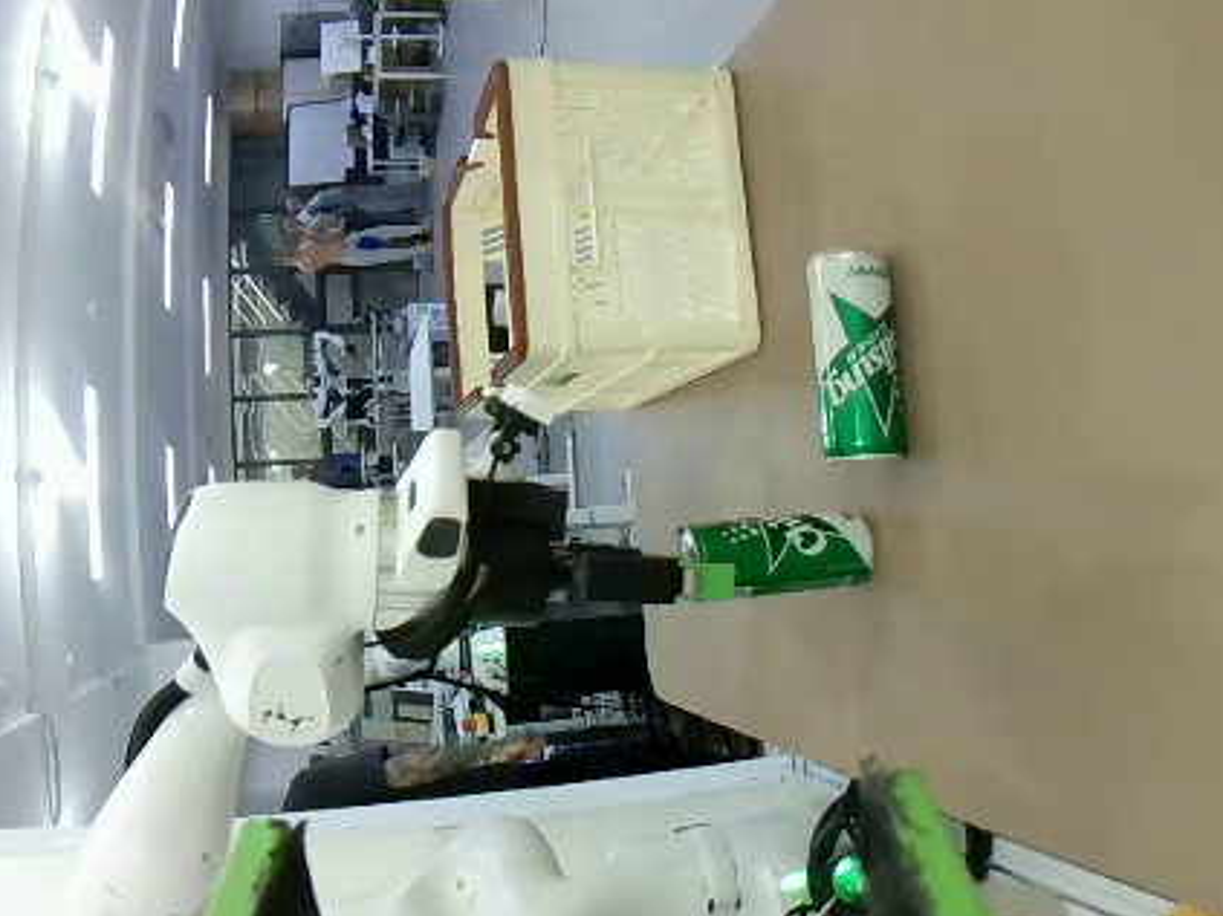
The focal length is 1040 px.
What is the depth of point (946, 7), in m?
0.539
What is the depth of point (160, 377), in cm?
493.5
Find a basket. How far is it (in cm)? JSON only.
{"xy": [591, 218], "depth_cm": 81.0}
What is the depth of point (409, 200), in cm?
537.0
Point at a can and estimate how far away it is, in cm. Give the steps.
Position in the image: (848, 281)
Edge pixels: (847, 253), (866, 457)
Apparent span = √((866 − 847)² + (457 − 253)²) = 205 px
Physical span ≈ 12.7 cm
Distance = focal length × physical span ÷ apparent span = 1040 × 12.7 ÷ 205 = 64.4 cm
